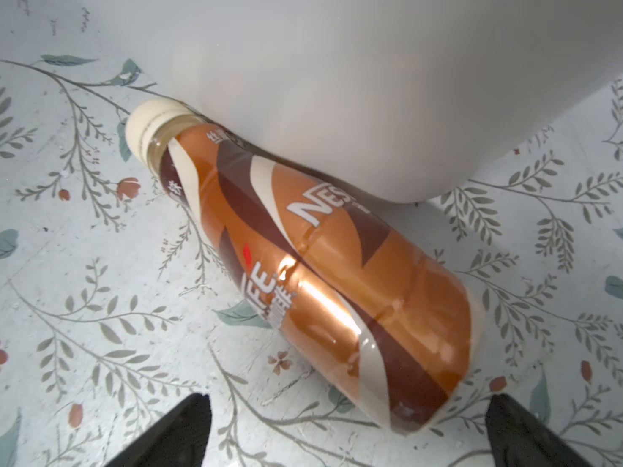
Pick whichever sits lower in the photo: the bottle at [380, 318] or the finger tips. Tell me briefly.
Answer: In the photo, the finger tips appear lower than the bottle at [380, 318].
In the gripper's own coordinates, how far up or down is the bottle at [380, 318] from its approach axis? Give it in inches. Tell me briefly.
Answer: About 1.2 in up.
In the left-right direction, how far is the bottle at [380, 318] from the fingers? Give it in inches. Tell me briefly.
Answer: Should be 0.4 in to the right.
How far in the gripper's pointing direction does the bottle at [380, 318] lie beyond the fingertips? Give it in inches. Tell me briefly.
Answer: Estimated 0.3 in.
